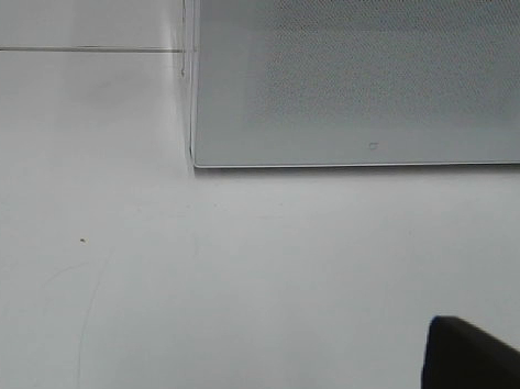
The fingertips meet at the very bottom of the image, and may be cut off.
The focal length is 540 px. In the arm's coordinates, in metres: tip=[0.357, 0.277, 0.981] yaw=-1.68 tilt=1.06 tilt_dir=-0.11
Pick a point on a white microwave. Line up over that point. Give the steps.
White microwave: pixel (298, 82)
Going straight down, the gripper lands: below the image
Offset right in the image: about 0.081 m
Offset up in the image: about 0.354 m
Image right, in the arm's axes = (cos(yaw), sin(yaw)) = (cos(-1.68), sin(-1.68)) = (-0.109, -0.994)
Image up, in the arm's axes = (-sin(yaw), cos(yaw)) = (0.994, -0.109)
Move = offset right * image right + offset up * image up = 0.081 * (-0.109, -0.994) + 0.354 * (0.994, -0.109) = (0.343, -0.119) m
New position = tip + move = (0.357, 0.277) + (0.343, -0.119) = (0.700, 0.158) m
Length of the move = sqrt(0.343^2 + (-0.119)^2) = 0.363 m
Already lined up (within 0.02 m)? 0.363 >= 0.02, so no
